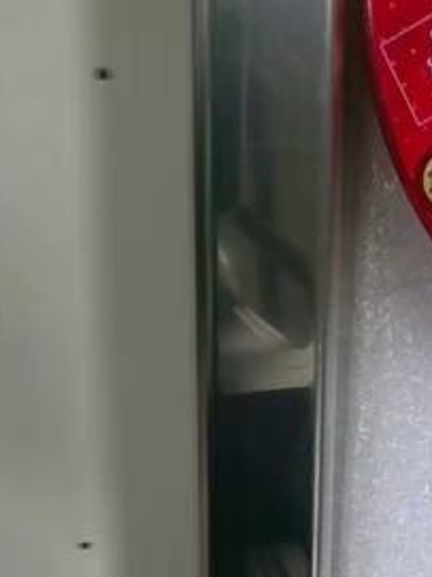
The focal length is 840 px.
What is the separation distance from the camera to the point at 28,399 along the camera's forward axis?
0.111 m

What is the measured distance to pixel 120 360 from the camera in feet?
0.366

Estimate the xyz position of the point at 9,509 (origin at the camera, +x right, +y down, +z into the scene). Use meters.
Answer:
(-0.028, 0.030, 0.115)

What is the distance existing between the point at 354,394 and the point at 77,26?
0.199ft

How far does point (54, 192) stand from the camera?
10.4 centimetres

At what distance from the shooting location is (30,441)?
11.3cm

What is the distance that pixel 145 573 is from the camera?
122 millimetres

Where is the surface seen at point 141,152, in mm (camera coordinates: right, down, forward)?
(-9, -17, 106)

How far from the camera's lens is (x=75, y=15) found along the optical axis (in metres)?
0.101

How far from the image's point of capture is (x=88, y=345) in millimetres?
110

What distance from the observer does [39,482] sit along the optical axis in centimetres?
11.4

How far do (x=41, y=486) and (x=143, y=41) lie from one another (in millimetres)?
60

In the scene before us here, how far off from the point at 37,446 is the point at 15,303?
0.020 m

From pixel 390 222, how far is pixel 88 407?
1.88 inches

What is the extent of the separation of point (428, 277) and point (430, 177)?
21 millimetres

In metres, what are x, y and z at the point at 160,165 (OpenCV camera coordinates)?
(-0.007, -0.015, 0.107)

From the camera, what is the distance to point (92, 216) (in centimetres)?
10.8
